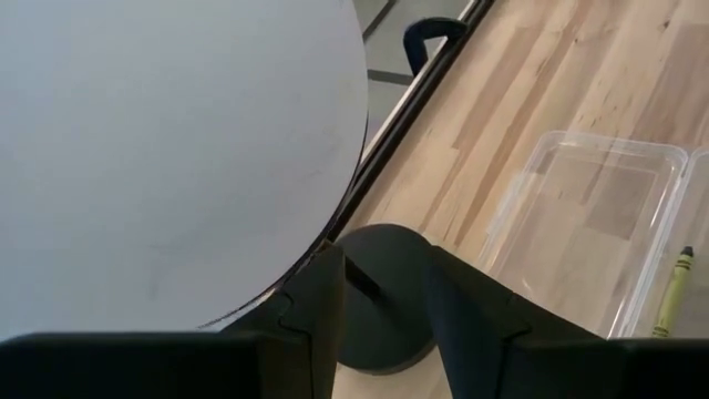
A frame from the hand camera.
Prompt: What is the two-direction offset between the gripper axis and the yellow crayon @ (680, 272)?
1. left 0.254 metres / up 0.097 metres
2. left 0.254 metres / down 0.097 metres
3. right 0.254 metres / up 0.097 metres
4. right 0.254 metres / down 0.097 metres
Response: 4.

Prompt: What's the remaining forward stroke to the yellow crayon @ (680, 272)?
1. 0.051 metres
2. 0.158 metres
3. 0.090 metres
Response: 2.

